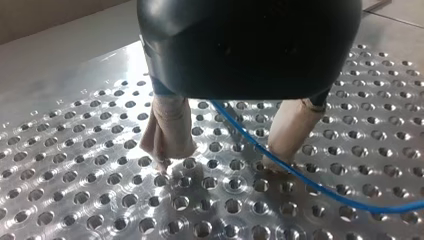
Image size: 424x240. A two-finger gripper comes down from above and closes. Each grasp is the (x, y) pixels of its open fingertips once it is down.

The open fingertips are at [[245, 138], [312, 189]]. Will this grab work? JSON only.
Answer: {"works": false, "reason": "slips"}

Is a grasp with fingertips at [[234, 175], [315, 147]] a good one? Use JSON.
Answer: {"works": true}

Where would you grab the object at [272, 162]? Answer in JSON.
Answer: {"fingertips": [[232, 158], [283, 142]]}

